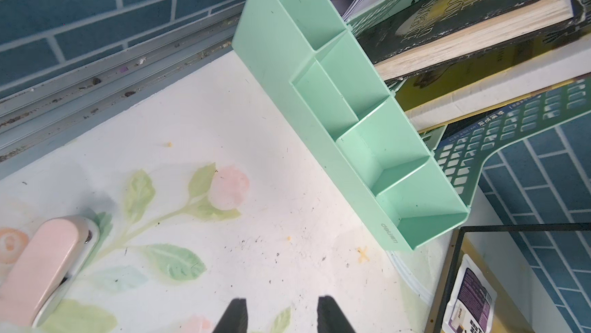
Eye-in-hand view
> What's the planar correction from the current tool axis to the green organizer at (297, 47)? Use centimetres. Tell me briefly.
It needs 1.5 centimetres right and 8.7 centimetres up.
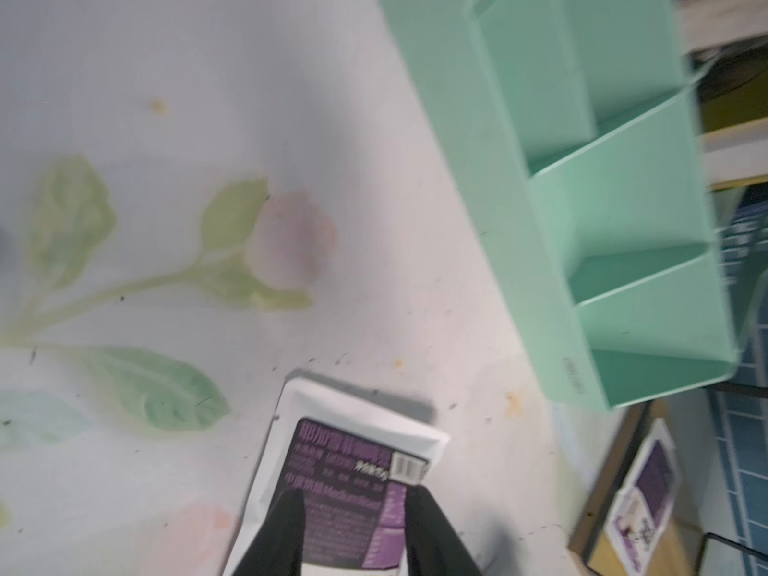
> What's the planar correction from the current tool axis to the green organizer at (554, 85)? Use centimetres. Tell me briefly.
It needs 9.9 centimetres right and 10.8 centimetres up.
